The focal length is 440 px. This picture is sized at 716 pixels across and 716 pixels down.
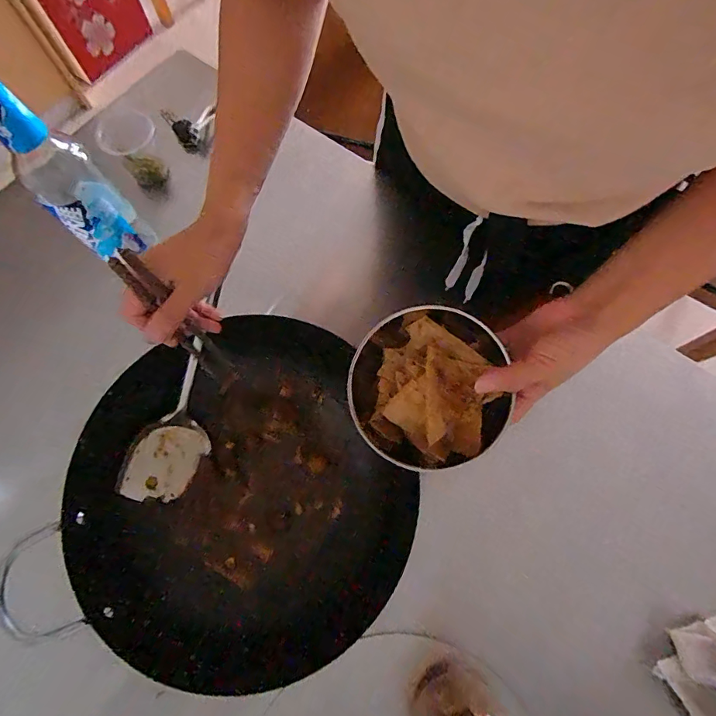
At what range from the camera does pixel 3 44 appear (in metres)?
1.109

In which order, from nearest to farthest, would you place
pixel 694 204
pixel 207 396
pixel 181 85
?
1. pixel 694 204
2. pixel 207 396
3. pixel 181 85

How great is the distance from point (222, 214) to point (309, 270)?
464mm

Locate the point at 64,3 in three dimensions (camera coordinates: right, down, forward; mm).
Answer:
(-835, -1010, 1197)

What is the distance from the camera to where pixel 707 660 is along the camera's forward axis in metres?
0.421

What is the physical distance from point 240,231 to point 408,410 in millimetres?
207

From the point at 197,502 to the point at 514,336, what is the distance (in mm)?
383

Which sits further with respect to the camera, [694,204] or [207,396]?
[207,396]

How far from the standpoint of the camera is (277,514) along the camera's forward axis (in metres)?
0.495

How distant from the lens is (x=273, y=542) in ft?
1.584

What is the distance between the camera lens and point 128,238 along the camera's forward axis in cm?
48.0

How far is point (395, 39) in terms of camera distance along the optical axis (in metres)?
0.662

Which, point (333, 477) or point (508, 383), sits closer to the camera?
point (508, 383)

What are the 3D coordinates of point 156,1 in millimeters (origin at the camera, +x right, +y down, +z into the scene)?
(-687, -1218, 1433)

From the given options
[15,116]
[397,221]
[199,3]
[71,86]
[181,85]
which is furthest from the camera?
[199,3]

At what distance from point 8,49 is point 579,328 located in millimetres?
1572

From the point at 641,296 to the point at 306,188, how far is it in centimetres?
60.8

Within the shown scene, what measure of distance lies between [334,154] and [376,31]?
196mm

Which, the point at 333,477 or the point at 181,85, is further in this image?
the point at 181,85

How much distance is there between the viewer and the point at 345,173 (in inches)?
30.75

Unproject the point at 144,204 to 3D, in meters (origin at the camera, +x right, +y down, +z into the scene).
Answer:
(-0.320, -0.232, 0.645)

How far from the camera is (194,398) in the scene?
1.602 ft

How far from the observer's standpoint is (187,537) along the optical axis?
0.479m
